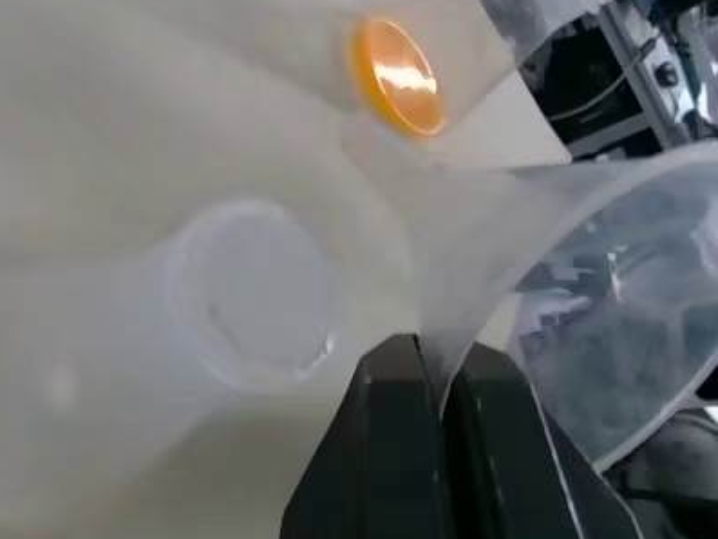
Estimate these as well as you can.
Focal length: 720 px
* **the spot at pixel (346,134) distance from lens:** 41 cm
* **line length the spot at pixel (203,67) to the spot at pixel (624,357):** 27 cm
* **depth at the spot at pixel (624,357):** 13 cm
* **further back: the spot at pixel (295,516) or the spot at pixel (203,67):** The spot at pixel (203,67)
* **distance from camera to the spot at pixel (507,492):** 6 cm
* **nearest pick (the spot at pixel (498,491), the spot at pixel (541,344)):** The spot at pixel (498,491)
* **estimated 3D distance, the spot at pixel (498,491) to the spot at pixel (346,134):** 36 cm
